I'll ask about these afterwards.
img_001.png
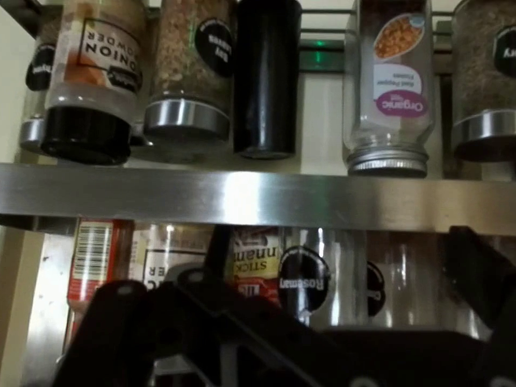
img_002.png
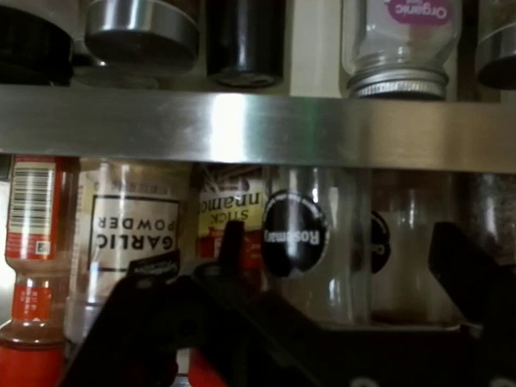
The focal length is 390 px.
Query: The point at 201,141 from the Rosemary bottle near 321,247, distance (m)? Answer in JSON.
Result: {"answer_m": 0.056}
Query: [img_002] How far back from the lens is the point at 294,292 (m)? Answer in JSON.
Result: {"answer_m": 0.141}
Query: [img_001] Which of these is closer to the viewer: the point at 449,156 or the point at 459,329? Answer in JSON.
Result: {"answer": "point at 459,329"}
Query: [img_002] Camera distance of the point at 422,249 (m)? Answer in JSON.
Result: {"answer_m": 0.186}
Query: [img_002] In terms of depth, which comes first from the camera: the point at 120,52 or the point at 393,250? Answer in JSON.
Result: {"answer": "point at 120,52"}
